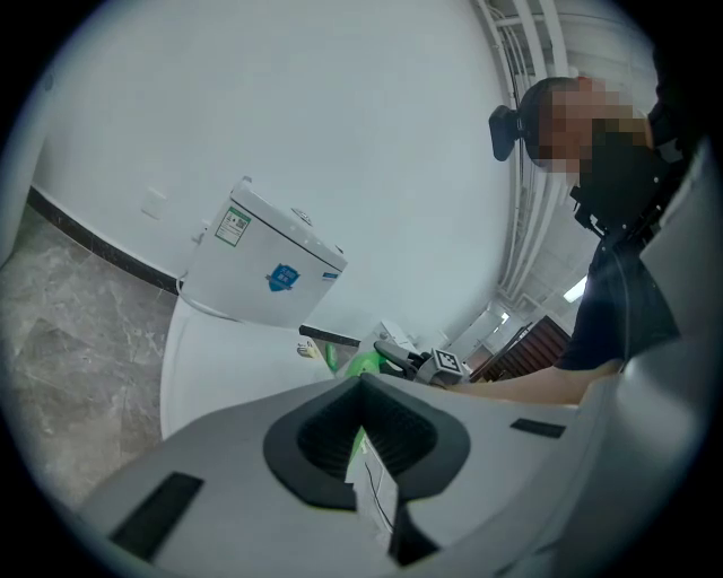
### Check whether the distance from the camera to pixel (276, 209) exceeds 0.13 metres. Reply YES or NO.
YES

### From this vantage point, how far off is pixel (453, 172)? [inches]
The camera is 40.0 inches from pixel (453, 172).

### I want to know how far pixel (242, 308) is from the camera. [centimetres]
Pixel (242, 308) sits about 38.2 centimetres away.

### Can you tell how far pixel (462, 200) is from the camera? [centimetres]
About 126.0 centimetres from the camera.

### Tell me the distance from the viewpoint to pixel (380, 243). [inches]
Pixel (380, 243) sits about 43.4 inches away.

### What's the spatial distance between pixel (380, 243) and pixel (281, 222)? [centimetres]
That's roughly 83.6 centimetres.

